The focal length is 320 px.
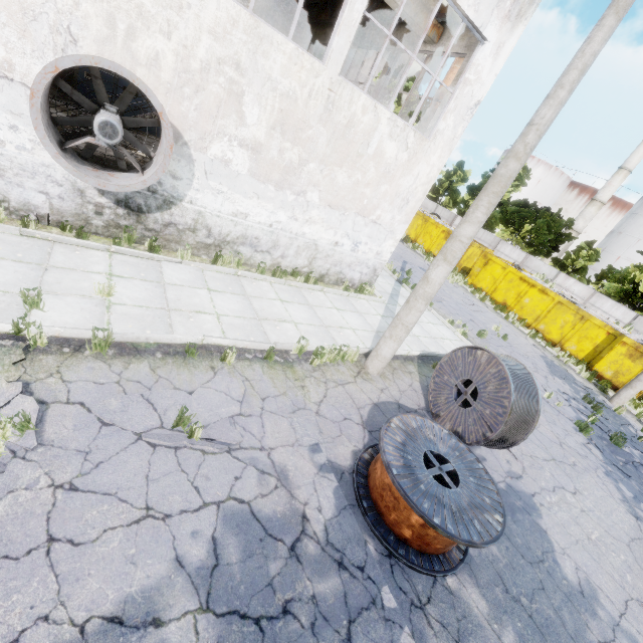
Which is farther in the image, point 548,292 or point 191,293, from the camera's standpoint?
point 548,292

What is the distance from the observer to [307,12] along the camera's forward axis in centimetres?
1775

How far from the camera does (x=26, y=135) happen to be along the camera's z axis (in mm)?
6051

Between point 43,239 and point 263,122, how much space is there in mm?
5380

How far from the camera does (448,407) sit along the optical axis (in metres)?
7.16

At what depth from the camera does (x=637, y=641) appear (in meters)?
4.95

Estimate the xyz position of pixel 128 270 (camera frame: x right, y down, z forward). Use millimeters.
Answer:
(-4202, -1102, 6984)

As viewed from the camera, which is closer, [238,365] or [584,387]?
[238,365]

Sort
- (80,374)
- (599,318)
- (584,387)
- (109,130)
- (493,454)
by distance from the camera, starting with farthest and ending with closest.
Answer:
(599,318)
(584,387)
(493,454)
(109,130)
(80,374)

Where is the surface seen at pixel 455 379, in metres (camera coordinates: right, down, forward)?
(3.00, 1.29, 7.18)

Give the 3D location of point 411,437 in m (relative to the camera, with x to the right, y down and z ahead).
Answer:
(1.44, 1.86, 5.14)

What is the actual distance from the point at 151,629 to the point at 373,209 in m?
10.5

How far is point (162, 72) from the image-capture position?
6.32 metres

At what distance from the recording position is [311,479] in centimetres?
476

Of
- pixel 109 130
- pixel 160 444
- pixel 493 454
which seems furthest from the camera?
pixel 493 454

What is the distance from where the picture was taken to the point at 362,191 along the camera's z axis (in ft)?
32.4

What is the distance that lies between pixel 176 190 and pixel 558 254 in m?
60.6

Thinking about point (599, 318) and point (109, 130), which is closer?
point (109, 130)

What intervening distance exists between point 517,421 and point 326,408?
3.65 m

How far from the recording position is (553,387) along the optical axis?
43.3 feet

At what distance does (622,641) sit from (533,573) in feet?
4.59

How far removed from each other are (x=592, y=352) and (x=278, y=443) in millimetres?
20405

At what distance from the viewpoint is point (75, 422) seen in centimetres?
397
